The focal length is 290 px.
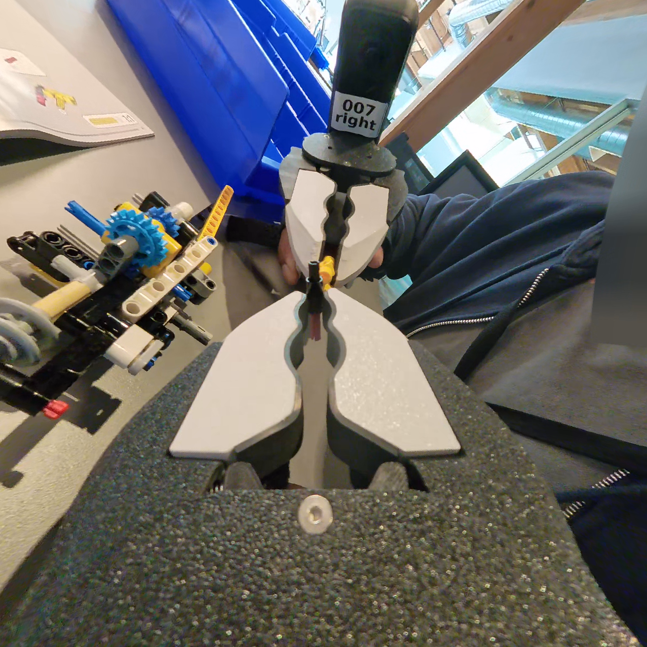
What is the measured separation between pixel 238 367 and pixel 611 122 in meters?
3.62

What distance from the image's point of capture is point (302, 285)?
285 mm

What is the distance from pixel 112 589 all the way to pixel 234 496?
19mm

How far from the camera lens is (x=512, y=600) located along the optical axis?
0.139ft

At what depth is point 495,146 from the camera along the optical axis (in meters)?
4.27

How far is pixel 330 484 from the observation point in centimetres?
18.9

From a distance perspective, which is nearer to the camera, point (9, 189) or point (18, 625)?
point (18, 625)

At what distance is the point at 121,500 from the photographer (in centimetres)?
5.5

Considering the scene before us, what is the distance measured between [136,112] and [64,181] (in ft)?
0.41

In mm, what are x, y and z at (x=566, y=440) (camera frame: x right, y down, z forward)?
(159, 76, 198)

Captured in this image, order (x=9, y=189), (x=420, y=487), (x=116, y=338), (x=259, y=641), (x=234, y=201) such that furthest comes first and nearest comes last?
(x=234, y=201), (x=9, y=189), (x=116, y=338), (x=420, y=487), (x=259, y=641)

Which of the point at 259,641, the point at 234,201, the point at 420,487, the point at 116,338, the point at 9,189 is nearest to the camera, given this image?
the point at 259,641

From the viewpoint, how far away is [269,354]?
0.09 metres

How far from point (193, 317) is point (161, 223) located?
2.72 inches

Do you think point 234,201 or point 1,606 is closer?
point 1,606

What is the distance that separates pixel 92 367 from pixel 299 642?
0.13m

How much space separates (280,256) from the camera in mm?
267

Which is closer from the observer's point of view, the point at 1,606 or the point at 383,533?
the point at 383,533

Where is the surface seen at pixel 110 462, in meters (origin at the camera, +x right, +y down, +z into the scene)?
(-0.045, 0.029, 0.062)

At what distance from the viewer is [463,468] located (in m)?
0.06

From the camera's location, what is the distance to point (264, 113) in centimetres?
22.2

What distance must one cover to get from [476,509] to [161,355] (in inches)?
5.71

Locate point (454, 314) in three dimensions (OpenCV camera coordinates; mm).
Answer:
(138, -11, 313)
